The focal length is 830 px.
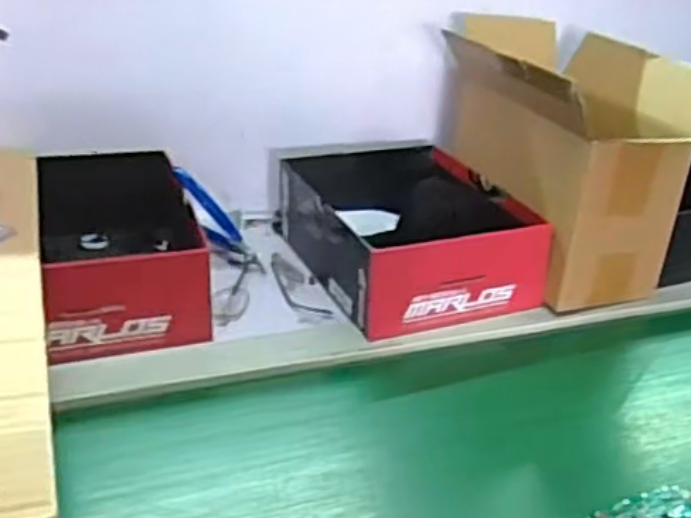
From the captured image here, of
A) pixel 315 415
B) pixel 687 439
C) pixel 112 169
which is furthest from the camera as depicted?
pixel 112 169

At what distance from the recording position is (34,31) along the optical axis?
0.919 metres

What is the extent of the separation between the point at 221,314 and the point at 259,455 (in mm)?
184

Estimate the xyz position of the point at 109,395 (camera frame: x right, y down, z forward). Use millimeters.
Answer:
(-197, 117, 727)

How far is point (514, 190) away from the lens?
0.820 metres

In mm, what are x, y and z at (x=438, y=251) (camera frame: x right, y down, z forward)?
(82, -7, 721)

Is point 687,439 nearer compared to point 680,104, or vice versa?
point 687,439

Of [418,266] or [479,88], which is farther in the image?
[479,88]

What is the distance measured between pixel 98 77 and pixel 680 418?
69.1 centimetres

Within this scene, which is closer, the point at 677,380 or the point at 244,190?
the point at 677,380

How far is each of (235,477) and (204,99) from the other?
489 mm

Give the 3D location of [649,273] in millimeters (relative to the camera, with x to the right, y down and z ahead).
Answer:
(304, 14, 802)

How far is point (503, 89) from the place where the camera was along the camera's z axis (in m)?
0.803

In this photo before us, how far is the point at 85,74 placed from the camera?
94.0 cm

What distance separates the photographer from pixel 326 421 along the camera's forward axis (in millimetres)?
685

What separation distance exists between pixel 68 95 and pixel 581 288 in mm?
582

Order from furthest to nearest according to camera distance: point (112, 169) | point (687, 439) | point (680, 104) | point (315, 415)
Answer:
point (112, 169)
point (680, 104)
point (315, 415)
point (687, 439)

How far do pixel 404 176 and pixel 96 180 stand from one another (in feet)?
1.023

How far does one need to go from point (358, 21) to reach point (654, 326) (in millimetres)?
452

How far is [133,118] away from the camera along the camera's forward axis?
0.952 m

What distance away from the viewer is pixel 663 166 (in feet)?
2.441

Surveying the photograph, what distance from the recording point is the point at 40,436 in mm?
514

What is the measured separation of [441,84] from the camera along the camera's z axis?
94.0 centimetres
